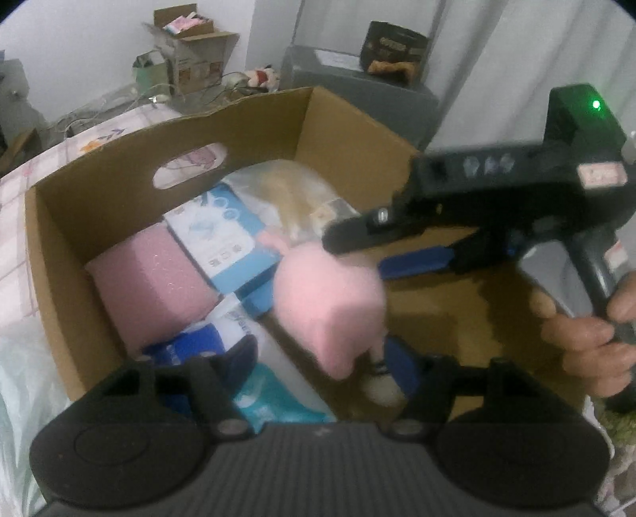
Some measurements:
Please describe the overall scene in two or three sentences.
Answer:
An open cardboard box holds a pink block, a pink plush item and several packages, some of them blue and white. A black gripper extends from the bottom edge of the view, while a hand holds another black device with a green light on the right. Further boxes and a pale curtain are visible in the background.
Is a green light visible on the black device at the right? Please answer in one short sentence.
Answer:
Yes, a green light is visible on the device.
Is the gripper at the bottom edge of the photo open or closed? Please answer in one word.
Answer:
Open
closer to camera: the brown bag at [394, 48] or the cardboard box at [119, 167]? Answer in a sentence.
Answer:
Looking at the brown bag at [394, 48] and the cardboard box at [119, 167], what sits nearer the lens is the cardboard box.
